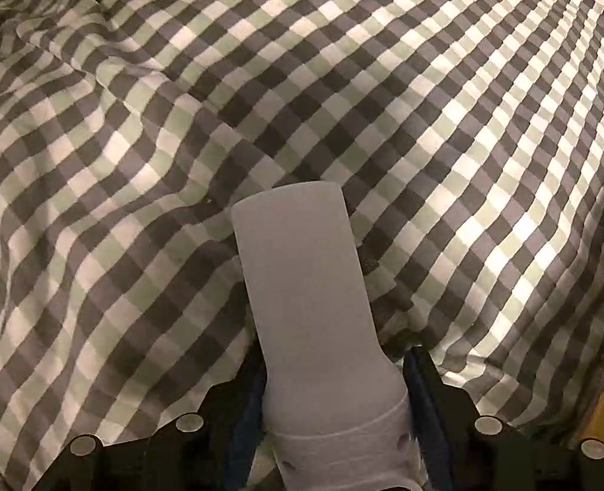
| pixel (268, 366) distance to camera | 10.3 centimeters |
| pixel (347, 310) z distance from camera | 10.3 centimeters |
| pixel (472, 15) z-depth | 20.3 centimeters |
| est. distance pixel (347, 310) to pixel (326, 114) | 11.3 centimeters |
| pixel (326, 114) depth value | 17.8 centimeters |
